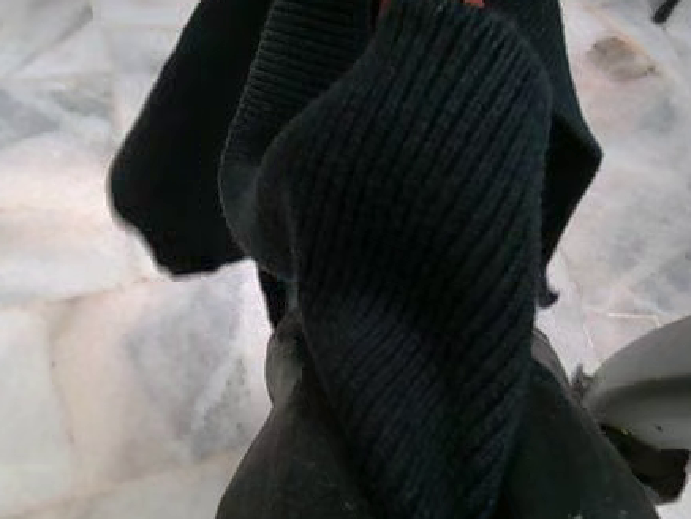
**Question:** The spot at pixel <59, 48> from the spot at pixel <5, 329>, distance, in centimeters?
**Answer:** roughly 44.8 cm

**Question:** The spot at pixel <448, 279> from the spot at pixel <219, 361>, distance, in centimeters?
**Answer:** roughly 77.7 cm

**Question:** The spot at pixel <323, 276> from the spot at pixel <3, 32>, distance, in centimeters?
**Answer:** roughly 112.0 cm

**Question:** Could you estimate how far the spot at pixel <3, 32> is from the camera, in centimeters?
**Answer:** About 99.7 cm.

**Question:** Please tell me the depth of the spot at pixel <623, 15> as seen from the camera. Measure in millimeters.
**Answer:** 1130 mm, roughly.

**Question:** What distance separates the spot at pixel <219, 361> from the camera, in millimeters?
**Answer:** About 804 mm.

